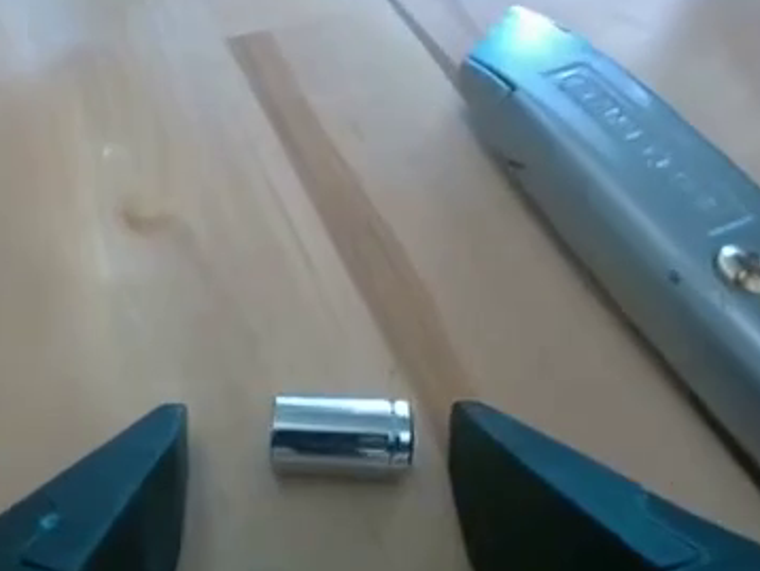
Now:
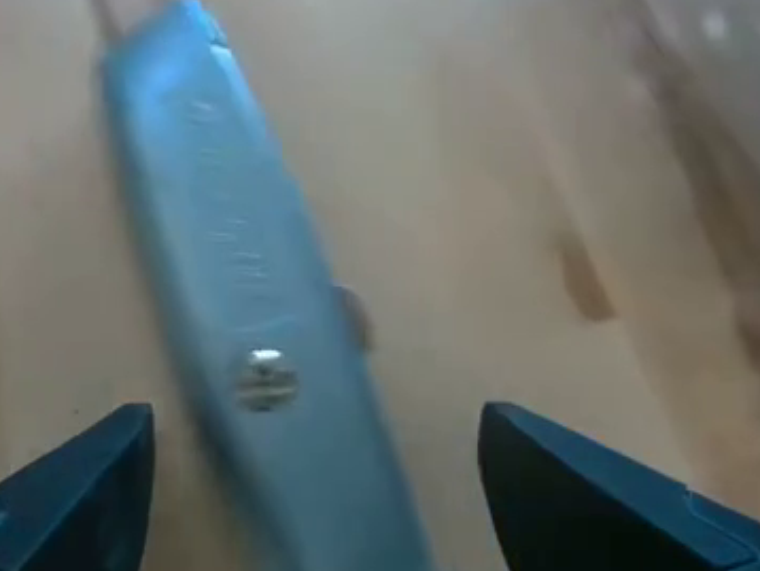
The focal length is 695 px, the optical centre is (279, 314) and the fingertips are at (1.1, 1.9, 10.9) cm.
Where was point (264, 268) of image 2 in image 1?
[703, 185]
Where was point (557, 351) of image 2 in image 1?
out of view
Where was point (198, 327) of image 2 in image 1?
[660, 240]
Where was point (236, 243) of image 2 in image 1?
[665, 168]
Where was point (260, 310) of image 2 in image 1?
[717, 217]
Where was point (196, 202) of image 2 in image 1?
[611, 143]
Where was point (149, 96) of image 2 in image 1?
[528, 74]
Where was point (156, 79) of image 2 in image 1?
[524, 60]
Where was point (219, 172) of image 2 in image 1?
[620, 119]
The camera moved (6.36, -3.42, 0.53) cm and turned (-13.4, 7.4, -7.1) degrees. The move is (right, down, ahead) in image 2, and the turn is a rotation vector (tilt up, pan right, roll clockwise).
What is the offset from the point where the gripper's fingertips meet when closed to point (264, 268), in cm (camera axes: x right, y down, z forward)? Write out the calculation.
In image 1: (703, 185)
Lens distortion: small
With the camera's turn undone = (703, 185) rotated by (13.4, -7.4, 7.1) degrees = (632, 72)
Disparity in x = 632 - 264 = 368 px
Pixels from centre = 632 - 279 = 353 px
Depth = (focal length × move right - pixels from centre × move ahead) / disparity = (695 × 6.36 - 353 × 0.53) / 368 = (4420.2 - 187.09) / 368 = 4233.11 / 368 = 11.5 cm
Right of the camera = (x - centre x) × depth / focal length = (264 - 279) × 11.5 / 695 = -0.2 cm
Down from the camera = (y - centre y) × depth / focal length = (268 - 314) × 11.5 / 695 = -0.8 cm
From the fingertips = (right, down, depth) - fingertips = (-0.2, -0.8, 11.5) - (1.1, 1.9, 10.9) = (-1.3, -2.7, 0.6) cm
Is that point where the fingertips would close? no
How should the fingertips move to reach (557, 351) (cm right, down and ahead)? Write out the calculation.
In image 1: out of view, so can't triangulate
Depth by eye ≈ 13.9 cm
Right of the camera = (x - centre x) × depth / focal length = (557 - 279) × 13.9 / 695 = 5.6 cm
Down from the camera = (y - centre y) × depth / focal length = (351 - 314) × 13.9 / 695 = 0.7 cm
From the fingertips = (right, down, depth) - fingertips = (5.6, 0.7, 13.9) - (1.1, 1.9, 10.9) = (4.5, -1.2, 3.0) cm
Is that point where the fingertips would close? no
